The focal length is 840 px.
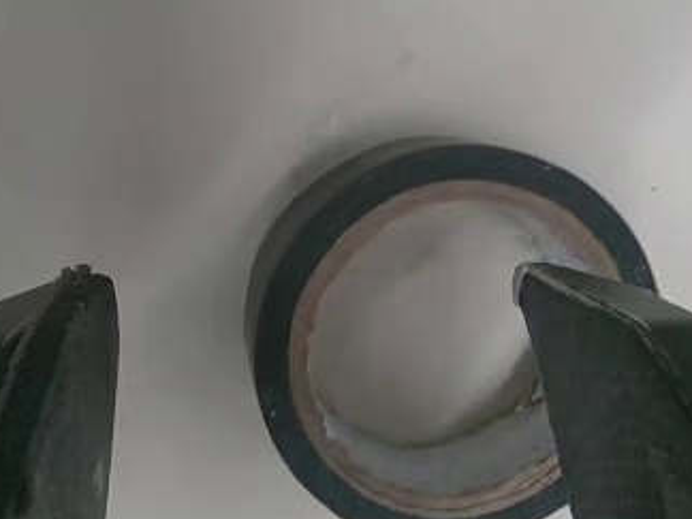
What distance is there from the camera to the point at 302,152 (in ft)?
0.356

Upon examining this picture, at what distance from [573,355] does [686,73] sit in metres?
0.046

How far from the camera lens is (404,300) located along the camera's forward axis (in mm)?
114

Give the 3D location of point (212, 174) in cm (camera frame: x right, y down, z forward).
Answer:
(-1.8, -1.1, 10.7)

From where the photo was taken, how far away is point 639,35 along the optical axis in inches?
4.51

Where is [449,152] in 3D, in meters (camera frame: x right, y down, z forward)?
(0.012, -0.013, 0.105)

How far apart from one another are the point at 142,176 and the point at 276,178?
1.7cm

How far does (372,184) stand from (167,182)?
2.6 centimetres

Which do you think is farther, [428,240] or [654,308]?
[428,240]

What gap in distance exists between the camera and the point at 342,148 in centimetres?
10.9

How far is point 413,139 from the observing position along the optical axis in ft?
0.361

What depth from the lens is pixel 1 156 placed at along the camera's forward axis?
0.331 ft

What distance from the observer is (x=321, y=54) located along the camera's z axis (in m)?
0.107

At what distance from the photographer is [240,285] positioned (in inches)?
4.30

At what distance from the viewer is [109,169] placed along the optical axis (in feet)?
0.340

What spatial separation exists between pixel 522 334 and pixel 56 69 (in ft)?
0.233

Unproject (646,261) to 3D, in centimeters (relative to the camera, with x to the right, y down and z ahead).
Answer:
(3.8, 0.0, 11.3)

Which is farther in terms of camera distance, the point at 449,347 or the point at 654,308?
the point at 449,347

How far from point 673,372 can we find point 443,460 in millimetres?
48

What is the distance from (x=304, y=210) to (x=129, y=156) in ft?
0.076

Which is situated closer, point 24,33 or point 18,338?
point 18,338
